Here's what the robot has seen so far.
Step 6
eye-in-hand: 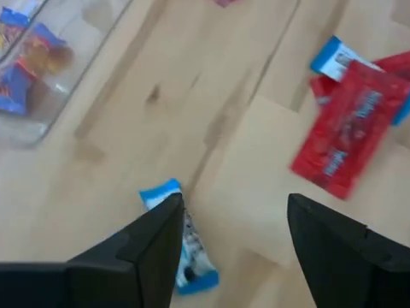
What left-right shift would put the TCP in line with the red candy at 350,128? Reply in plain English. Relative to the jaws, the side-to-side position of the red candy at 350,128 is 10.7 cm right.
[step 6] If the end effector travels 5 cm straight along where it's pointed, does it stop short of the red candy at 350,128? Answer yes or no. yes
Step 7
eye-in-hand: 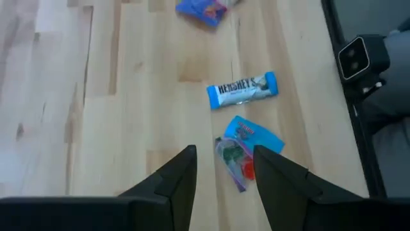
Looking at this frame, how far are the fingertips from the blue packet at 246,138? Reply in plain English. Measured from the fingertips, the blue packet at 246,138 is 15.5 cm away.
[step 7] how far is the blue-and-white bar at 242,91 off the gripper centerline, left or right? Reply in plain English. The lateral offset of the blue-and-white bar at 242,91 from the gripper fingertips is 3.7 cm right.
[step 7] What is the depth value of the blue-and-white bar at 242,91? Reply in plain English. The distance from the camera to the blue-and-white bar at 242,91 comes out to 27.6 cm.
